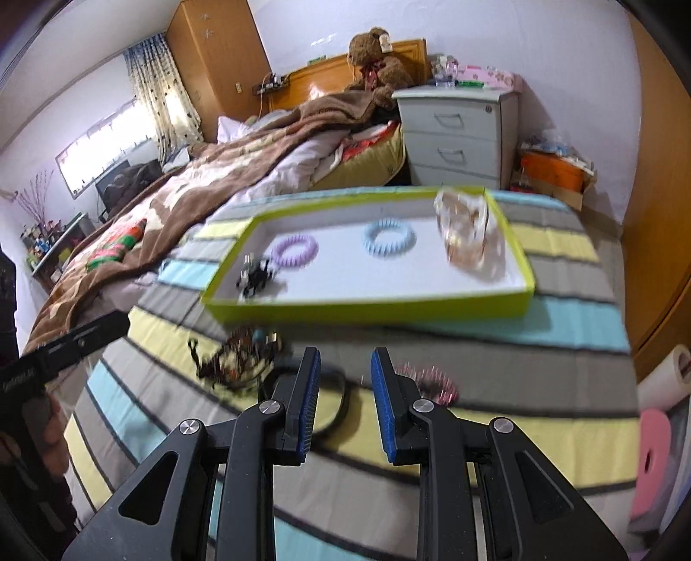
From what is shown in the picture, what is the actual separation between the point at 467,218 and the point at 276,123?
1.301 m

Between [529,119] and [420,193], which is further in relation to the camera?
[529,119]

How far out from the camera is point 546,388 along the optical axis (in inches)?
5.03

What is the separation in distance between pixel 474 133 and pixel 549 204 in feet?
2.052

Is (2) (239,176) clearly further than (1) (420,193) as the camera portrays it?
Yes

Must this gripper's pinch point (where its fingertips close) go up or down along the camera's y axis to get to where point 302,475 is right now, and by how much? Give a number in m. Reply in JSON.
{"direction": "down", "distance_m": 0.078}

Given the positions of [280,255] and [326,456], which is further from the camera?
[280,255]

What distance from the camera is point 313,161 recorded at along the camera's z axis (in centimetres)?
75.8

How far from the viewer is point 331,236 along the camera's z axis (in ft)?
0.961

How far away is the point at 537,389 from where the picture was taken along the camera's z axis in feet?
0.426

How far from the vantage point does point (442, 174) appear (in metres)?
0.902

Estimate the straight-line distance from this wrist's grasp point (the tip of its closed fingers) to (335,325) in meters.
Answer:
0.080

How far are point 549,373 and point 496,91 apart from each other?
100.1 cm

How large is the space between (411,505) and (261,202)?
463mm

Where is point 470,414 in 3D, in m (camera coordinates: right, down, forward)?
(0.077, 0.076, 0.136)

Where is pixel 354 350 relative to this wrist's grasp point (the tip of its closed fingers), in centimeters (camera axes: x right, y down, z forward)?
(0.7, 0.8, 6.1)

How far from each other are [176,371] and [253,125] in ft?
6.110

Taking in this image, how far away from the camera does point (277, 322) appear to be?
21.9 cm

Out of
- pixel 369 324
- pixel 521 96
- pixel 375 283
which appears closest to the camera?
pixel 369 324

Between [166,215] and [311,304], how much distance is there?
91.2cm

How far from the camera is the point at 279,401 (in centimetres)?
8.0

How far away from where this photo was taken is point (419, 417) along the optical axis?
73 mm

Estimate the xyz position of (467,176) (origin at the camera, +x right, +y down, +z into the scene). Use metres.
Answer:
(0.454, -0.413, 0.833)

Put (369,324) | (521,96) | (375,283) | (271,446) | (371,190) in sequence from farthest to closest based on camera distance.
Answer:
(521,96) → (371,190) → (375,283) → (369,324) → (271,446)

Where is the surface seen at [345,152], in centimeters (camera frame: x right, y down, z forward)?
(0.7, -48.3, 85.0)

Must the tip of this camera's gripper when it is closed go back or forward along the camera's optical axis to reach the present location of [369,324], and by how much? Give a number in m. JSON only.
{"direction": "forward", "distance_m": 0.071}

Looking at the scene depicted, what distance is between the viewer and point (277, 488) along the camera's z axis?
0.129 metres
